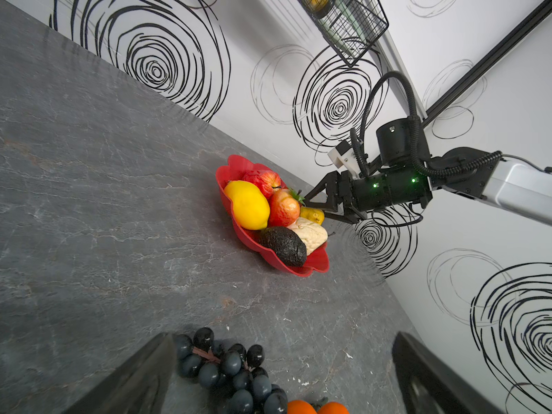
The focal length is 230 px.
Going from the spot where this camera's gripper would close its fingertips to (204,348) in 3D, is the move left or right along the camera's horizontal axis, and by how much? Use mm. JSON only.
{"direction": "left", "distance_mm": 67}

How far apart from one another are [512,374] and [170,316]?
0.797m

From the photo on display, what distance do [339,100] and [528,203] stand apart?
530 mm

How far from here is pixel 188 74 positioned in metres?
0.543

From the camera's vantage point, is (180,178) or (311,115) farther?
(311,115)

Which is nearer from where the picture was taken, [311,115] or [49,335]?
[49,335]

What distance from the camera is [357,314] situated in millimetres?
474

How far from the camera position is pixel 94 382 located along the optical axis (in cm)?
16.5

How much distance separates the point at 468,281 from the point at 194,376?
2.511ft

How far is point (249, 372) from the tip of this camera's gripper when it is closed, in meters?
0.144

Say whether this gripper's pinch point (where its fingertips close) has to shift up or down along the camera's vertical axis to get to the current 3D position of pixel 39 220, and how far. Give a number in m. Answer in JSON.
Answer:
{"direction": "up", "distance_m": 0.041}

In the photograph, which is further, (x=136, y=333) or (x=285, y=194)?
(x=285, y=194)

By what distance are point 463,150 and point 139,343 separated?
44.3 centimetres

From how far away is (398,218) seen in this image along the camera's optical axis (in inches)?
32.48

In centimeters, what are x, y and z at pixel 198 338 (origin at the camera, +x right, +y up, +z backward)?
(-7.0, -11.1, -21.1)

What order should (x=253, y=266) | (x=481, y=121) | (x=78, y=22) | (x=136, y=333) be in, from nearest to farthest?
(x=136, y=333), (x=253, y=266), (x=78, y=22), (x=481, y=121)

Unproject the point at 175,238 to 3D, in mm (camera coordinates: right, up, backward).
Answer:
(-123, -36, -290)

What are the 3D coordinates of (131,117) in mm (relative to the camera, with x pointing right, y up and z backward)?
(-233, 136, -387)

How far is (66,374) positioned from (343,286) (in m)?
0.464

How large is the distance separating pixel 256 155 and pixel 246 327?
18.69 inches

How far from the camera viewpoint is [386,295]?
2.153ft

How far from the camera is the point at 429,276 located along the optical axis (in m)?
0.710

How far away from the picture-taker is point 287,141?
74.7 cm

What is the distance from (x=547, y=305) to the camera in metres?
0.524

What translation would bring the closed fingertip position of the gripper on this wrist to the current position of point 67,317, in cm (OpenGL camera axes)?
(-15.9, -2.5, -8.5)

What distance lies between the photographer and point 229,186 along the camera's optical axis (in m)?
0.365

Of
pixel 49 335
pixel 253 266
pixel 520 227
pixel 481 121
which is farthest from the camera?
pixel 481 121
